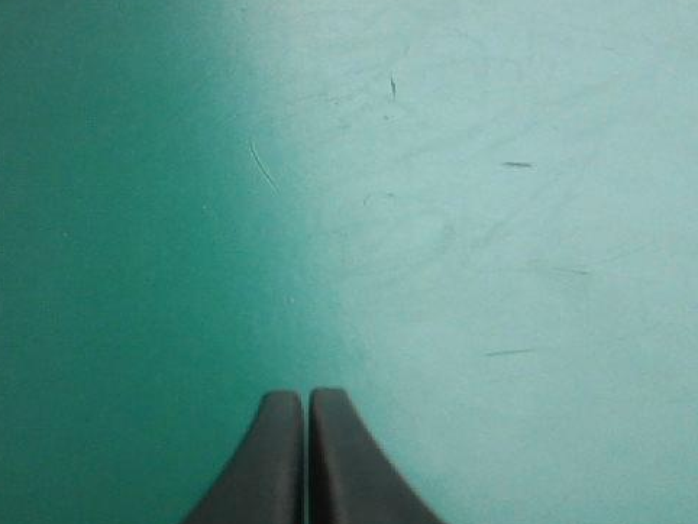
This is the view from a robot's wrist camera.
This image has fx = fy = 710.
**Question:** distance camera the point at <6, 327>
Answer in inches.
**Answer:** Roughly 8.2 in

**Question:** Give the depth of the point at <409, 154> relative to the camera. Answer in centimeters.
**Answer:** Roughly 22.5 cm

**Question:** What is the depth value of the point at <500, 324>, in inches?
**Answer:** Roughly 8.4 in

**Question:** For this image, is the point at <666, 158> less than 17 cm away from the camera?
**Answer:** No

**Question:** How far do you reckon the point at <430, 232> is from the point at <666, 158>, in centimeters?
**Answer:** Roughly 7.5 cm

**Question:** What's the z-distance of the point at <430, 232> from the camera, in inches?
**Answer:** Roughly 8.6 in

